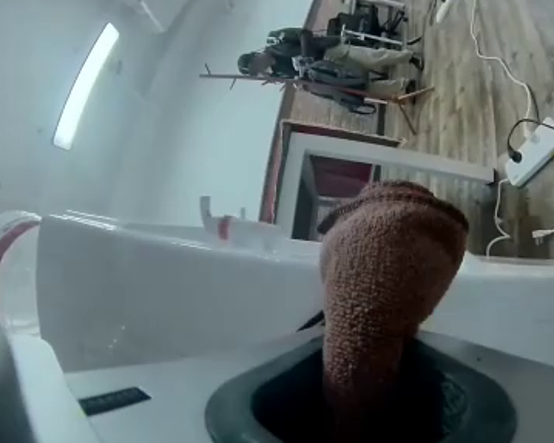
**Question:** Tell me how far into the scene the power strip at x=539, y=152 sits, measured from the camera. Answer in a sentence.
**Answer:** Measured from the camera, the power strip at x=539, y=152 is 325 mm away.

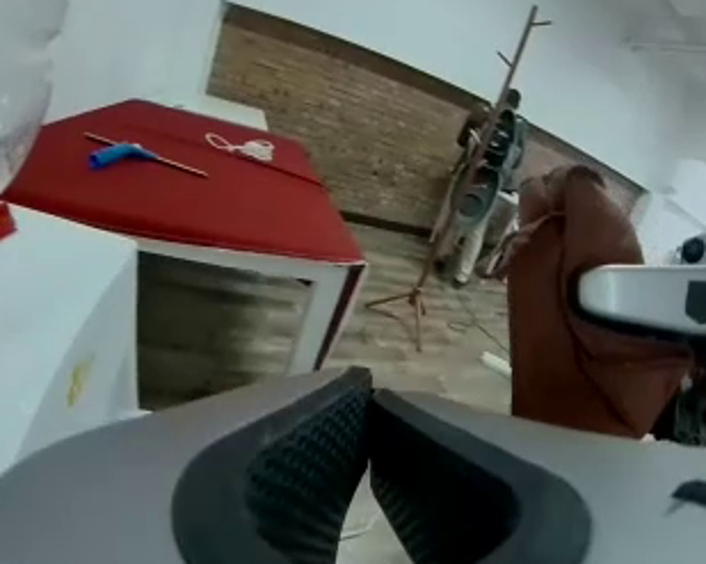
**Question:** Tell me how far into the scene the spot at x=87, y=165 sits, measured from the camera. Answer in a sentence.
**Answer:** Measured from the camera, the spot at x=87, y=165 is 561 mm away.

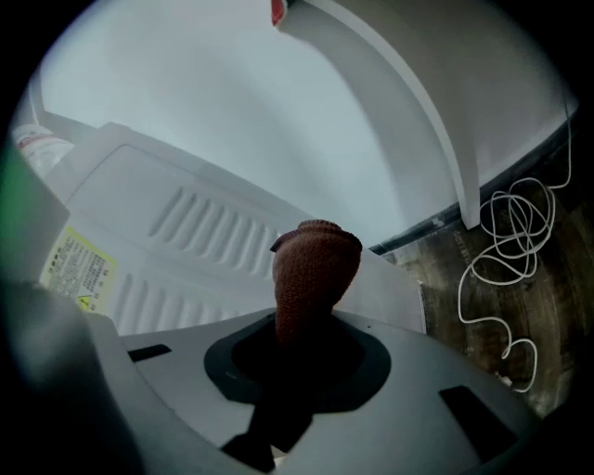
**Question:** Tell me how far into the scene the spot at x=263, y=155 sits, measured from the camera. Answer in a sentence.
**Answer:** Measured from the camera, the spot at x=263, y=155 is 287 mm away.

